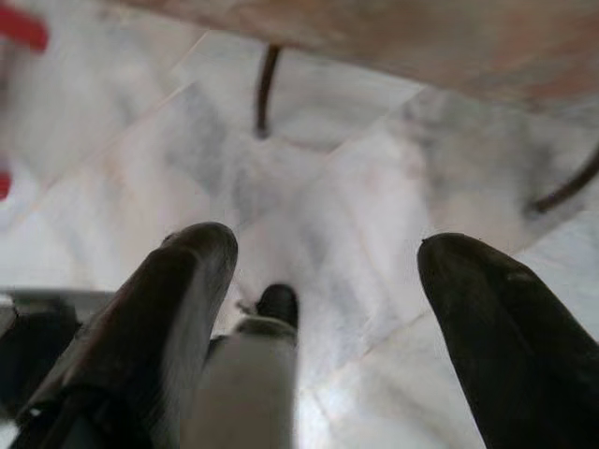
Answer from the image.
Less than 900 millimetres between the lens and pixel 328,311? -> yes
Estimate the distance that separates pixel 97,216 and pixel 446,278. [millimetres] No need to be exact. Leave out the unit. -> 692
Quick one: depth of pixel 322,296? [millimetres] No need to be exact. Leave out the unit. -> 631
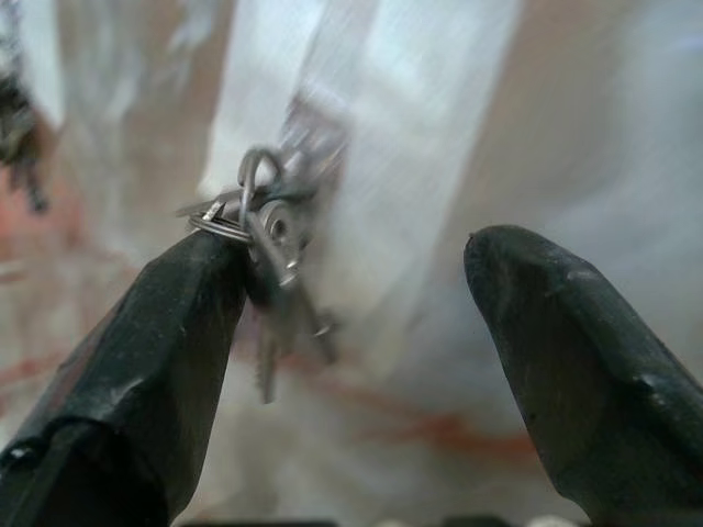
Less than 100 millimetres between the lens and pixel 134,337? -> yes
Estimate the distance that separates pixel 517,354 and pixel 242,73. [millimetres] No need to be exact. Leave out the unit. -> 114
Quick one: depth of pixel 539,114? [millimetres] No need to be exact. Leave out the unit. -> 90
